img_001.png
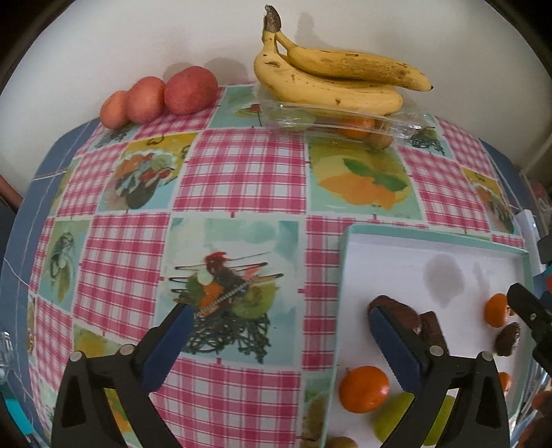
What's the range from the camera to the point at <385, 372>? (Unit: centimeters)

The depth of the point at <385, 372> is 12.8 centimetres.

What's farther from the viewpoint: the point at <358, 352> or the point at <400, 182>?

In this photo, of the point at <358, 352> and the point at <400, 182>, the more distant one is the point at <400, 182>.

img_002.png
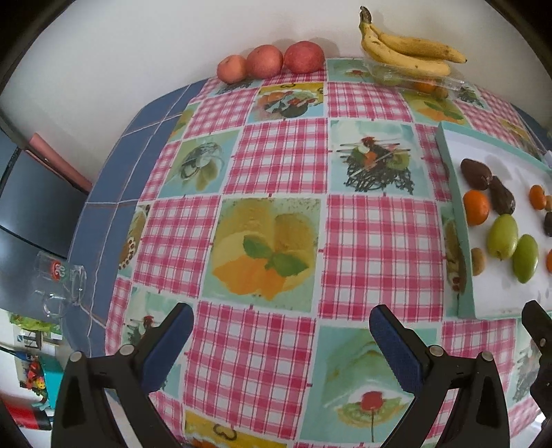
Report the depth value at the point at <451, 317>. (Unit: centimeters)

The range from the camera to the point at <451, 317> is 14.1 centimetres.

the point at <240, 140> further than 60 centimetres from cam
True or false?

false

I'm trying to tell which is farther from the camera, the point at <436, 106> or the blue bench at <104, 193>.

Of the point at <436, 106> and the blue bench at <104, 193>, the one sitting further away is the blue bench at <104, 193>.

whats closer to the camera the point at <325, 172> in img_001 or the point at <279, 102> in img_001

Measured from the camera, the closer of the point at <325, 172> in img_001 and the point at <279, 102> in img_001 is the point at <279, 102> in img_001.

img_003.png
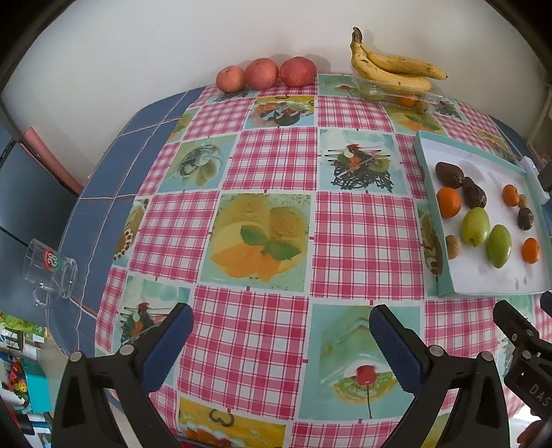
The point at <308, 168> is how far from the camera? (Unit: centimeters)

The scene depth at the point at <308, 168> is 26.2 centimetres.

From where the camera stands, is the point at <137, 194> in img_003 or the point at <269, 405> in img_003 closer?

Comparing how far the point at <137, 194> in img_003 and the point at <269, 405> in img_003 are from the camera, the nearer is the point at <269, 405> in img_003.

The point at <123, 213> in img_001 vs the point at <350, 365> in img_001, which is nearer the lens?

Of the point at <123, 213> in img_001 and the point at <350, 365> in img_001, the camera is closer to the point at <350, 365> in img_001.

